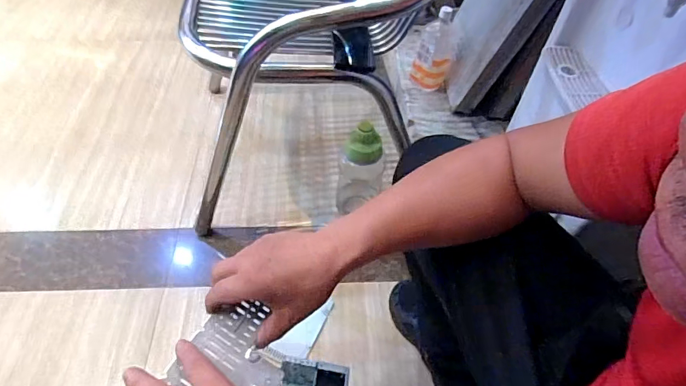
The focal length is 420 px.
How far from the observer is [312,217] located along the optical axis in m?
1.019

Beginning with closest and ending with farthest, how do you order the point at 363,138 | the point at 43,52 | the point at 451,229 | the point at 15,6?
the point at 451,229
the point at 363,138
the point at 43,52
the point at 15,6

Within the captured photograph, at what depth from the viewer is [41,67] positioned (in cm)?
139.5

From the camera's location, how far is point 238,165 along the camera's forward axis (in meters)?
1.111

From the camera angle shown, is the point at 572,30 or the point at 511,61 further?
the point at 511,61

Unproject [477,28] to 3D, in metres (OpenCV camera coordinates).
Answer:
(0.367, -0.450, 1.138)

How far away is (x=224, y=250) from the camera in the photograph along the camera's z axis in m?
0.960

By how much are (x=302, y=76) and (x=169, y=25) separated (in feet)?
3.576

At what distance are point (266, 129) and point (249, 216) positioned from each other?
290 millimetres

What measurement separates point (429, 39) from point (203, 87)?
70.0 cm

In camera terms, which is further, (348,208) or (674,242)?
(348,208)

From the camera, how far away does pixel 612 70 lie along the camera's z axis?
1.862ft

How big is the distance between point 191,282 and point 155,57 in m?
0.887

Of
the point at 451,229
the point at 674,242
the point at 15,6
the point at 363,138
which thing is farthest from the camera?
the point at 15,6

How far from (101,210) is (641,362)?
1070 mm

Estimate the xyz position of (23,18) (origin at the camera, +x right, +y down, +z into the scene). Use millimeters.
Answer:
(-1251, -682, 1634)

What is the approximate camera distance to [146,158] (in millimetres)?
1113

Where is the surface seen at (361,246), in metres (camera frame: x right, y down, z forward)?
(0.018, 0.051, 0.398)

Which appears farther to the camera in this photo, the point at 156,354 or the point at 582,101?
the point at 156,354

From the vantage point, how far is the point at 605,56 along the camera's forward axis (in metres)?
0.578

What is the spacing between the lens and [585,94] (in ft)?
1.900

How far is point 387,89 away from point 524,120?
25.4cm

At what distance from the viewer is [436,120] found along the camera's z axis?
1143mm
